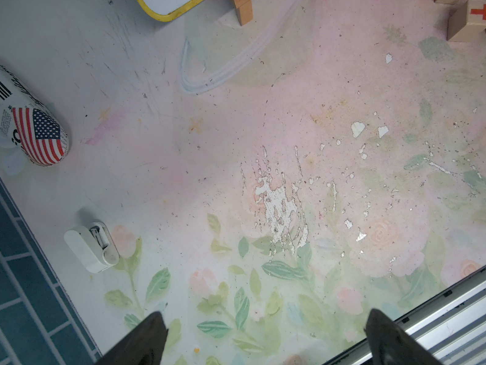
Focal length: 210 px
Operator: Where is the flag-printed bottle at column 24, row 126 vertically relative to where my hand is pointing, in the wrist camera image, in cm? A rough figure will do.
Robot: up 4
Operator: Which way, and how far, should the hand shift sideways to be centered on the flag-printed bottle at column 24, row 126, in cm? A rough figure will do.
Robot: left 31
Operator: Looking down the gripper's axis, how far ahead of the tips is the flag-printed bottle at column 24, row 126, in cm? A rough figure will do.
Robot: 22
